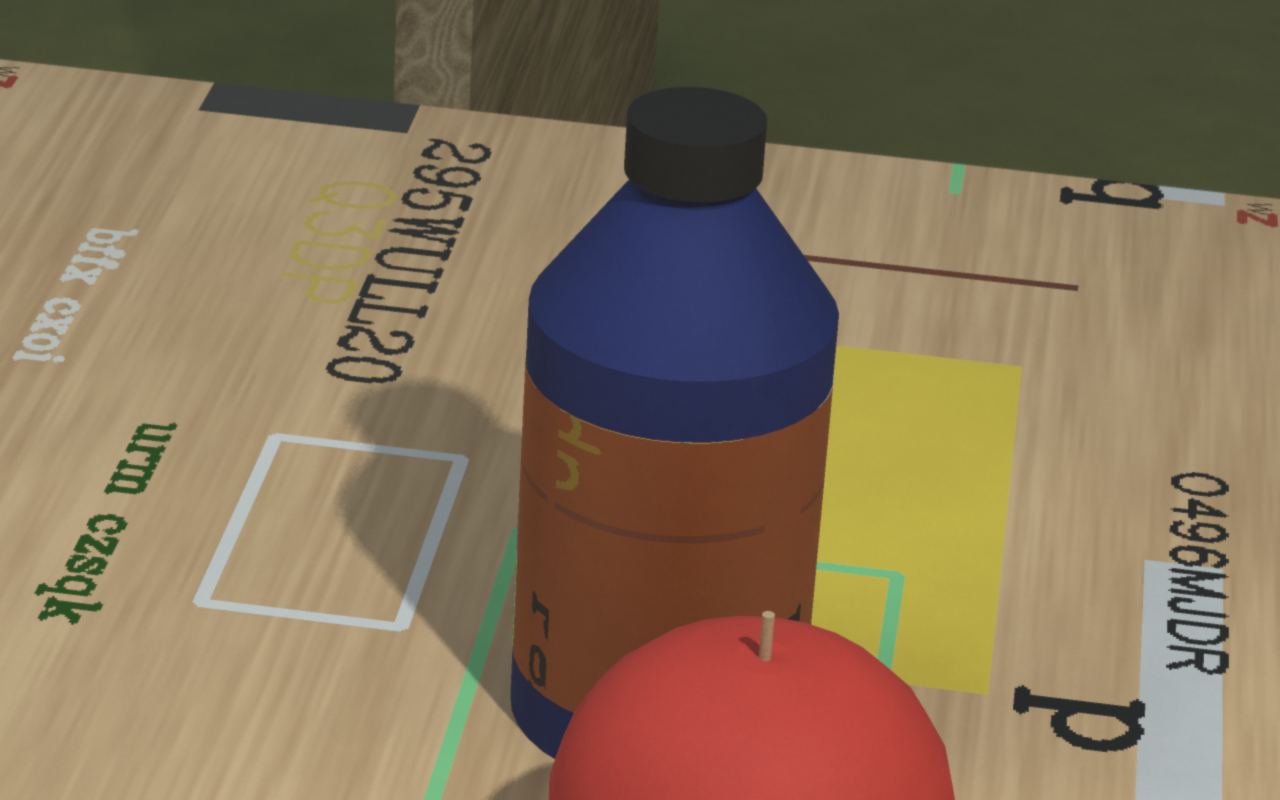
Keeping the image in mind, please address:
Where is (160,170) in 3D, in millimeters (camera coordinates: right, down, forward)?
(-141, -67, 1105)

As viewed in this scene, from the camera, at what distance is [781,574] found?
83.0 cm

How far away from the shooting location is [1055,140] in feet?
8.555

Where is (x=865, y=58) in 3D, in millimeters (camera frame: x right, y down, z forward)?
(163, -246, 2712)

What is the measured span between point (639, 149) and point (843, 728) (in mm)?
136

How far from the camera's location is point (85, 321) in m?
1.021

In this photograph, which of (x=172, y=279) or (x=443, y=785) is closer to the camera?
(x=443, y=785)

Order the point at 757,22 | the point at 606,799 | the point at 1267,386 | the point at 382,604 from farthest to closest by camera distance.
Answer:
the point at 757,22, the point at 1267,386, the point at 382,604, the point at 606,799

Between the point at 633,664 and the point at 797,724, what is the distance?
0.133 ft

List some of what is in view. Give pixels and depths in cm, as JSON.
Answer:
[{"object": "bottle", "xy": [668, 411], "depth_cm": 79.8}]

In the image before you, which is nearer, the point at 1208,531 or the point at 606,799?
the point at 606,799

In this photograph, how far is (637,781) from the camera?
2.421 ft

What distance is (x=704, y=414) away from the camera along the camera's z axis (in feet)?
2.619

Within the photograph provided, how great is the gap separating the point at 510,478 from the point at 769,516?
155 millimetres

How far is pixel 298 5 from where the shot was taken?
2739 mm

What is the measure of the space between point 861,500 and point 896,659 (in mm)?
74

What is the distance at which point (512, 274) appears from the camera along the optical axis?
1060 mm

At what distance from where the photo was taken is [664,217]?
2.620 feet
